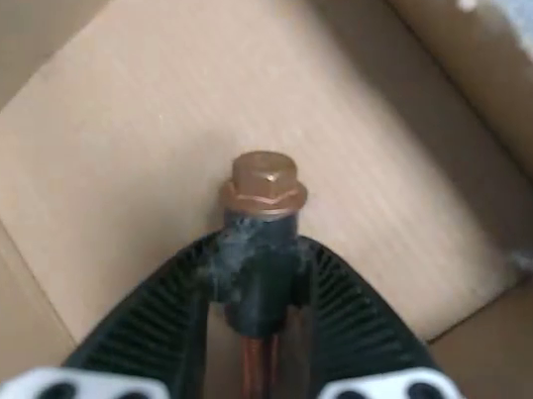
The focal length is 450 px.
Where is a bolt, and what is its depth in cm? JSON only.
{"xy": [263, 188], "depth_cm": 10.5}
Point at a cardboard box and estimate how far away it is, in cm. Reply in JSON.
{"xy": [317, 72], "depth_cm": 15.6}
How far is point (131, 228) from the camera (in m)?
0.169
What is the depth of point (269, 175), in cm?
10.4
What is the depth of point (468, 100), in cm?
13.6
